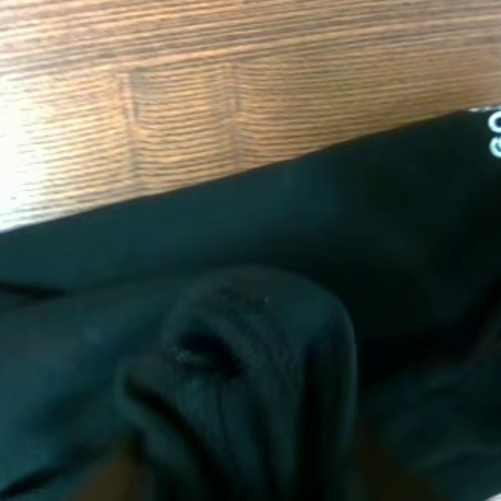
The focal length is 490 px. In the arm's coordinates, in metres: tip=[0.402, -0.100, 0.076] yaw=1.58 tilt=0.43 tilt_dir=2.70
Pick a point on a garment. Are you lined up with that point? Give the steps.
Garment: pixel (453, 283)
Spot straight below the gripper: (208, 305)
Gap right in the image ≈ 0.090 m
Gap up in the image ≈ 0.008 m
Image right, in the arm's axes = (cos(yaw), sin(yaw)) = (cos(1.58), sin(1.58)) = (-0.009, 1.000)
Image up, in the arm's axes = (-sin(yaw), cos(yaw)) = (-1.000, -0.009)
Move = gap right × image right + gap up × image up = 0.090 × (-0.009, 1.000) + 0.008 × (-1.000, -0.009) = (-0.009, 0.090) m
Goal = tip + move = (0.402, -0.100) + (-0.009, 0.090) = (0.393, -0.010) m
Distance to move = √((-0.009)² + 0.090²) = 0.090 m
Lined up (within 0.02 m)? 0.090 ≥ 0.02, so no
